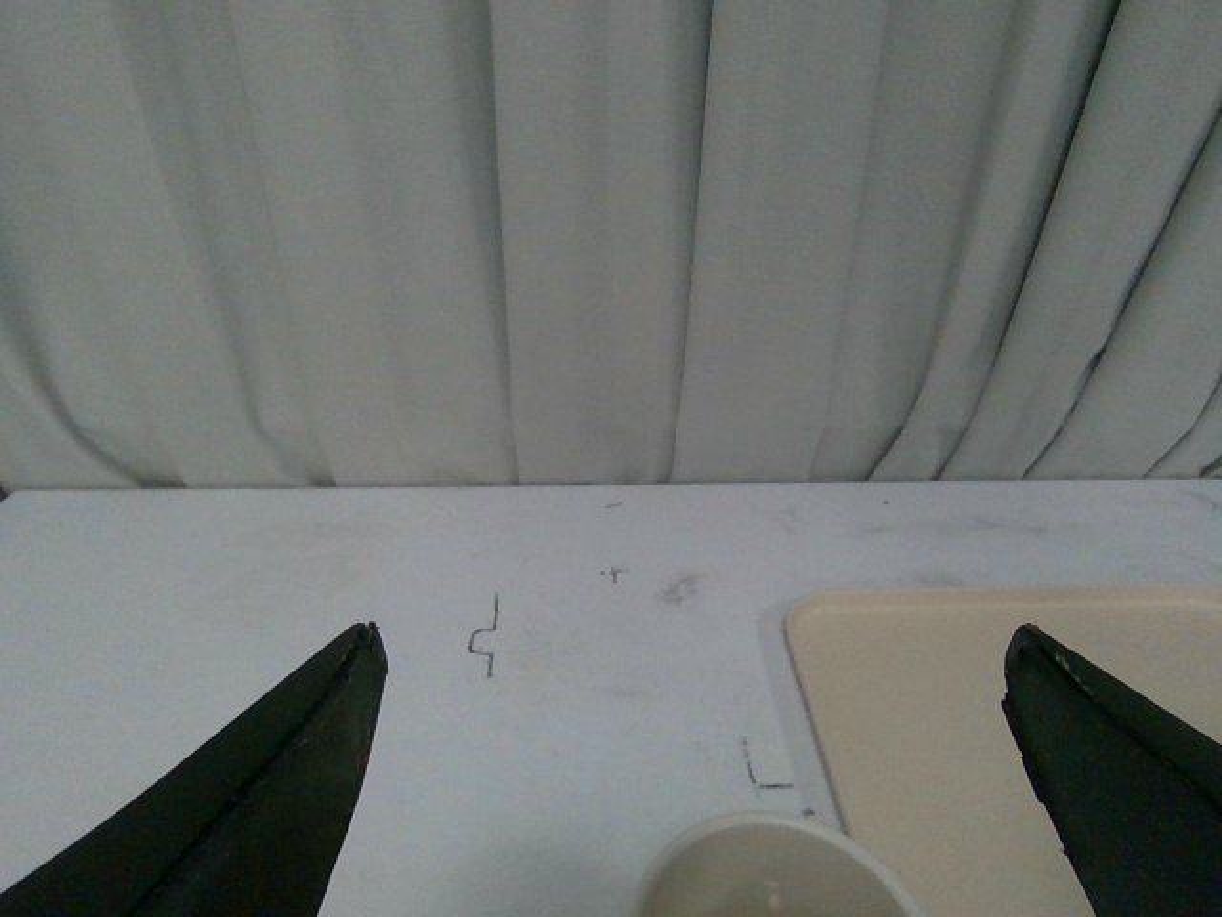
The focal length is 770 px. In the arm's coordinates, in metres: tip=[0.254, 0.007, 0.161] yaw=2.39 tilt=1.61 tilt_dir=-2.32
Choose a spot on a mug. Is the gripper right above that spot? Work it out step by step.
Mug: at (772, 872)
Where the gripper would land: below the picture
Error right in the picture ~ 0.053 m
Error up in the picture ~ 0.092 m
Picture right, in the arm's axes = (cos(yaw), sin(yaw)) = (cos(2.39), sin(2.39)) = (-0.731, 0.683)
Picture up, in the arm's axes = (-sin(yaw), cos(yaw)) = (-0.683, -0.731)
Move = error right * picture right + error up * picture up = 0.053 * (-0.731, 0.683) + 0.092 * (-0.683, -0.731) = (-0.102, -0.031) m
Target = tip + move = (0.254, 0.007) + (-0.102, -0.031) = (0.152, -0.024) m
Distance to move = sqrt((-0.102)**2 + (-0.031)**2) = 0.107 m
Lined up (within 0.02 m)? 0.107 >= 0.02, so no
